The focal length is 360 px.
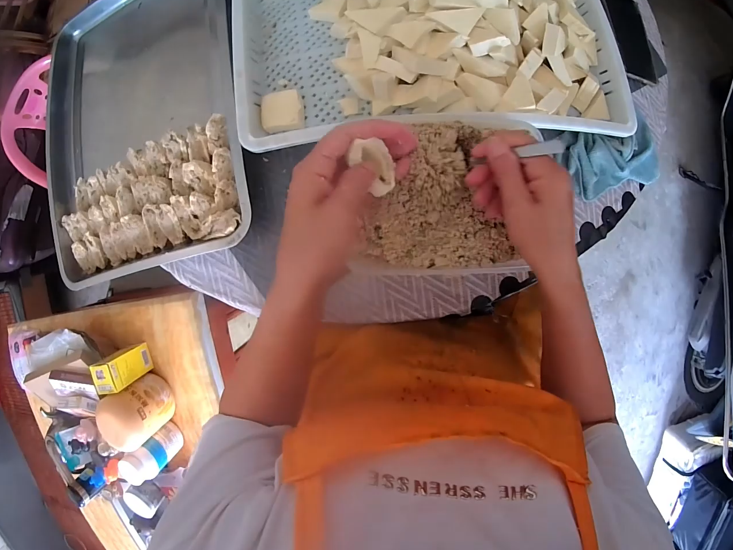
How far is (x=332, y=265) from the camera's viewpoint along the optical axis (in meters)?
0.246

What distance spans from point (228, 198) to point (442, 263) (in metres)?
0.238

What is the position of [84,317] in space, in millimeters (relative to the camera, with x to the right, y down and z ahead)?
(-620, 74, 594)

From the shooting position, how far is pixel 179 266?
41.5 centimetres

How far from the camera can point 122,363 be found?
492 millimetres

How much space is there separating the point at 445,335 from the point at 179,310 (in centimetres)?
46.3

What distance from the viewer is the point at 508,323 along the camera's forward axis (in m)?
0.420

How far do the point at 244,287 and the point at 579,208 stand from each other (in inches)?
16.82

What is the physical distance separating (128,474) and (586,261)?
133.4 cm

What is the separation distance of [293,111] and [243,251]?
0.175m

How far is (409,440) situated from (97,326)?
0.717m

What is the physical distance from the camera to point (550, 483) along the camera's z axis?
0.191 metres

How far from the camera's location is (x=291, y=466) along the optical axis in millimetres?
205

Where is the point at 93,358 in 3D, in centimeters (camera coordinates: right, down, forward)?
(-49.7, 13.8, 49.1)

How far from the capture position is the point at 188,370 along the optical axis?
1.930 ft

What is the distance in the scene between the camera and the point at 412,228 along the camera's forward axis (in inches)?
13.04

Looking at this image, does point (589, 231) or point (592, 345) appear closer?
point (592, 345)

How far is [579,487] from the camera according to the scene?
0.182 metres

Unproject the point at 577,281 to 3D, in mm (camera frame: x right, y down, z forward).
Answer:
(177, 1, 260)
